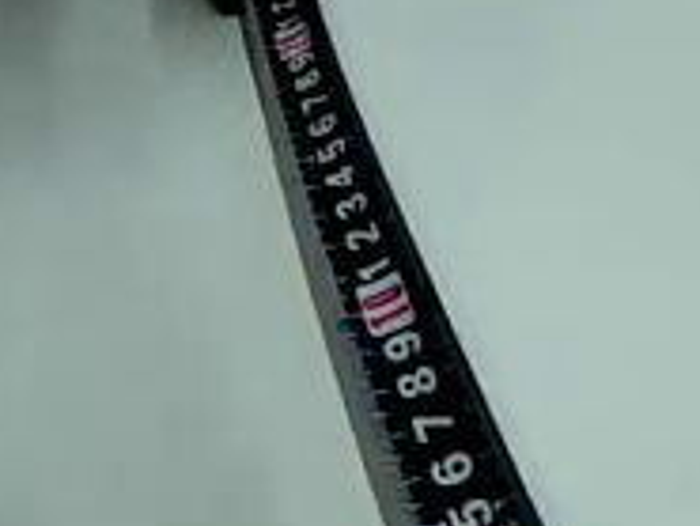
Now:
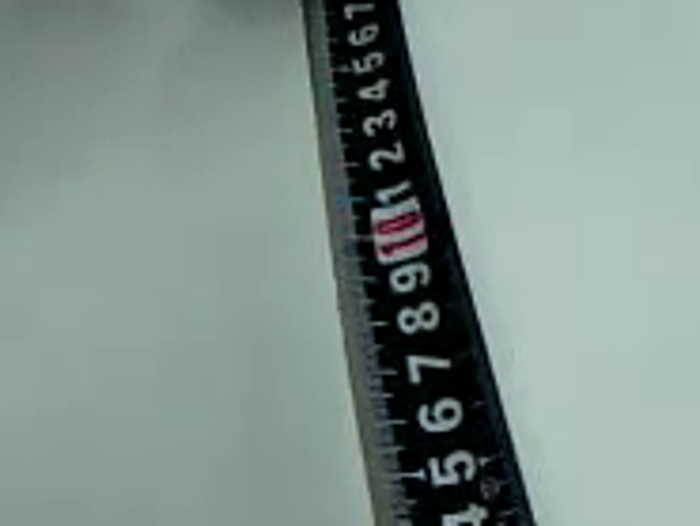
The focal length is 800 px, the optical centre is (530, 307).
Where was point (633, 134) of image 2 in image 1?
[530, 101]
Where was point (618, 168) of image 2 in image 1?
[518, 129]
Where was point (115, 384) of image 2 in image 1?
[95, 344]
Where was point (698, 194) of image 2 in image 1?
[590, 143]
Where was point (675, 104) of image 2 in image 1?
[565, 74]
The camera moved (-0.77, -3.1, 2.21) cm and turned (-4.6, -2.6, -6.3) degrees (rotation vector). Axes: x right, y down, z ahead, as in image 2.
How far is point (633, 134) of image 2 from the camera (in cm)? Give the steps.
In image 1: (530, 101)
Lens distortion: small
Without the rotation = (530, 101) rotated by (4.6, 2.6, 6.3) degrees = (594, 34)
Shift in y = 34 − 134 = -100 px
Pixels from centre = 34 − 307 = -273 px
Depth = (focal length × move down − pixels from centre × move ahead) ÷ shift = (800 × (-3.1) − (-273) × 2.21) ÷ (-100) = (-2480 − (-603.33)) ÷ (-100) = -1876.67 ÷ (-100) = 18.8 cm
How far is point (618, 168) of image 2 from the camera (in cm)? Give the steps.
In image 1: (518, 129)
Lens distortion: small
Without the rotation = (518, 129) rotated by (4.6, 2.6, 6.3) degrees = (578, 62)
Shift in y = 62 − 168 = -106 px
Pixels from centre = 62 − 307 = -245 px
Depth = (focal length × move down − pixels from centre × move ahead) ÷ shift = (800 × (-3.1) − (-245) × 2.21) ÷ (-106) = (-2480 − (-541.45)) ÷ (-106) = -1938.55 ÷ (-106) = 18.3 cm
